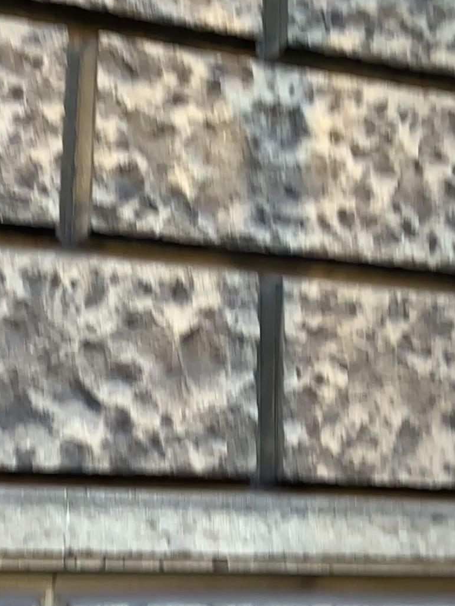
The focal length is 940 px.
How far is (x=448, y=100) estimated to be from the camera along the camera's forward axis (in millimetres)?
2373

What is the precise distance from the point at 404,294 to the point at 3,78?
1026 millimetres

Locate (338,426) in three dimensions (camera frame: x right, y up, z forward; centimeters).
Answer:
(24, -27, 207)

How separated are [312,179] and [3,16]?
2.54ft

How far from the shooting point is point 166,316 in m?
1.99

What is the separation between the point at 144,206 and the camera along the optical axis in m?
2.04

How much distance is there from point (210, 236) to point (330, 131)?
408mm

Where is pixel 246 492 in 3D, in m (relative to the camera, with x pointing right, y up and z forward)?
(0.04, -0.40, 1.96)

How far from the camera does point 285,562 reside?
1933 millimetres

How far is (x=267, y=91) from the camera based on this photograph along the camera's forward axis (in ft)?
7.18

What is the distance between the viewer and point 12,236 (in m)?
1.96

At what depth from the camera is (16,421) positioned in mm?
1832

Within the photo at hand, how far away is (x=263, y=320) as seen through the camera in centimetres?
206

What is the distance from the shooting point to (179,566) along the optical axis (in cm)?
187

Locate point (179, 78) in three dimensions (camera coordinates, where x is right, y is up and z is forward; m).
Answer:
(-0.11, 0.51, 2.12)
